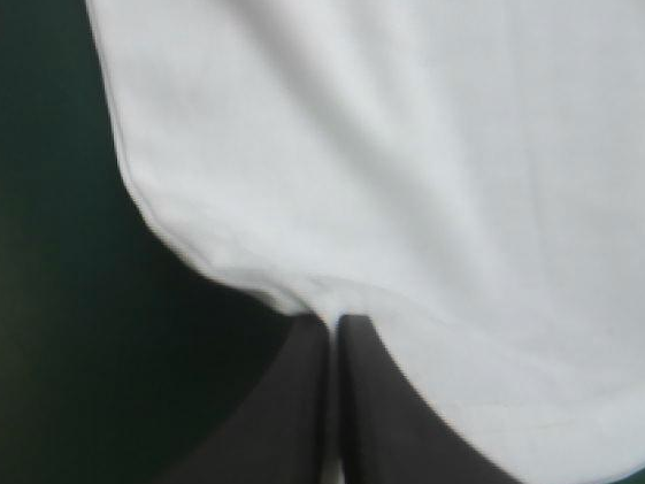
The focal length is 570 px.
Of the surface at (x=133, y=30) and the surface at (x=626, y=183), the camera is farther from the surface at (x=626, y=183).
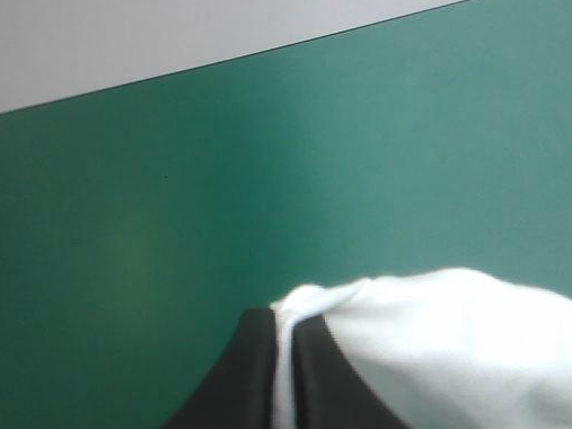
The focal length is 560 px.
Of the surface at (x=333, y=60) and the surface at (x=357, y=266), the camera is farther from the surface at (x=333, y=60).
